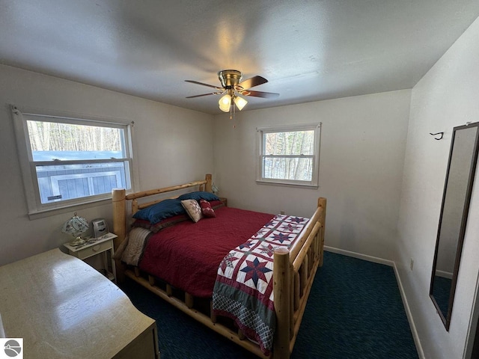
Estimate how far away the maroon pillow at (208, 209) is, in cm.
287.6
